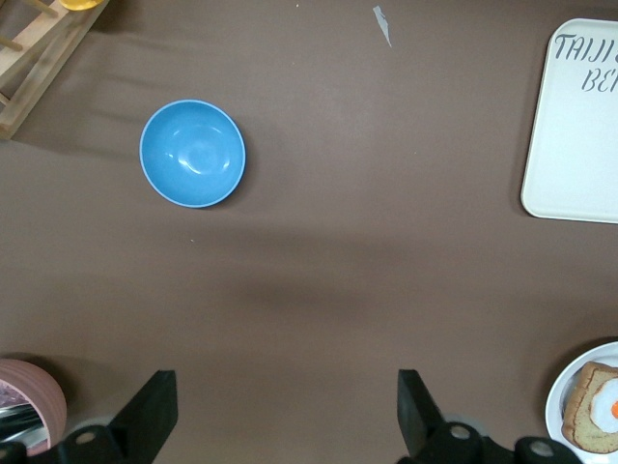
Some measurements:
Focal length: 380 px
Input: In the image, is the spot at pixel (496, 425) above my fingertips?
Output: no
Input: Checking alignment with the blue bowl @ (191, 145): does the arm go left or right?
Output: left
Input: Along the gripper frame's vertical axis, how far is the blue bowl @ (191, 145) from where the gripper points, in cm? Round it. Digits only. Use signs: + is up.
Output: 15
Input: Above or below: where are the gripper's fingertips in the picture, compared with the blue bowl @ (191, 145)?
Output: below
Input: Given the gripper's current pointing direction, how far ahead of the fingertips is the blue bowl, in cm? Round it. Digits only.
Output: 36
